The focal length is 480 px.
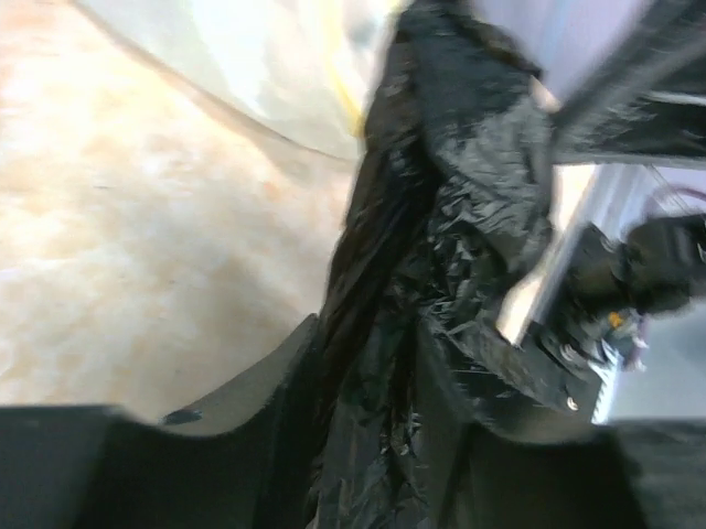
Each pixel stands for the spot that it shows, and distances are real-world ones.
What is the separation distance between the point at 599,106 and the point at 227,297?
28.8 cm

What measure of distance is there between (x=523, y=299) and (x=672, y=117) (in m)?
0.36

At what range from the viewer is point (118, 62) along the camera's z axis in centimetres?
38.3

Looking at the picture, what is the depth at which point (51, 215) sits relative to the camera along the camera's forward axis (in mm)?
328

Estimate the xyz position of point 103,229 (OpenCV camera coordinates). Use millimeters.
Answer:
(-176, -24, 340)

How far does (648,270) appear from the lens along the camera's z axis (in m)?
0.42

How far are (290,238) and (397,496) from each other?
294mm

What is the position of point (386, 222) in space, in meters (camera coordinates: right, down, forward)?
(0.009, -0.011, 0.128)

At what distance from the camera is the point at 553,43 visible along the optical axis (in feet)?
2.14

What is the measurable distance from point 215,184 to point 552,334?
0.36 metres

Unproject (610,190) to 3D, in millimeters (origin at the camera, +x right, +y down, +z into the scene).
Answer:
(350, -101, 633)

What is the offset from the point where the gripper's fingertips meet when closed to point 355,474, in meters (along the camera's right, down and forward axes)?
(-0.004, 0.038, -0.019)

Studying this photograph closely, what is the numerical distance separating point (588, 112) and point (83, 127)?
0.35m

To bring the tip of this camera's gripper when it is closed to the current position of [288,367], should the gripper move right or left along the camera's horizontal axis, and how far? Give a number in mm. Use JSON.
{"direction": "left", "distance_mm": 18}

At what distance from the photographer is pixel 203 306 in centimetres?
35.4

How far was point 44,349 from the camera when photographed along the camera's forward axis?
0.30 m

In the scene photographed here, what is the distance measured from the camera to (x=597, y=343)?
51.9cm

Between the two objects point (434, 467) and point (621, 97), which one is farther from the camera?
point (621, 97)

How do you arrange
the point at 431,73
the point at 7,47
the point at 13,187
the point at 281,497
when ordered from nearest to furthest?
the point at 281,497
the point at 431,73
the point at 13,187
the point at 7,47

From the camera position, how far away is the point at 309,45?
1.189 feet

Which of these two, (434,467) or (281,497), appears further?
(434,467)

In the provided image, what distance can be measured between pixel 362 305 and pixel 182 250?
0.26 meters

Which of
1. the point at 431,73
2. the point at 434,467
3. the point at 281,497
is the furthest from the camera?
the point at 431,73

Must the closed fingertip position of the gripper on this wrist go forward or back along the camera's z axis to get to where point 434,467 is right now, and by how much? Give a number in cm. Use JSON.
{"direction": "back", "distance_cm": 4.1}

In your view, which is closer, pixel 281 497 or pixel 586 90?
pixel 281 497

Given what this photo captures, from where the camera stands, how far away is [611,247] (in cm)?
58.0

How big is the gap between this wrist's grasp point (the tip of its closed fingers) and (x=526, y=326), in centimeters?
38.7
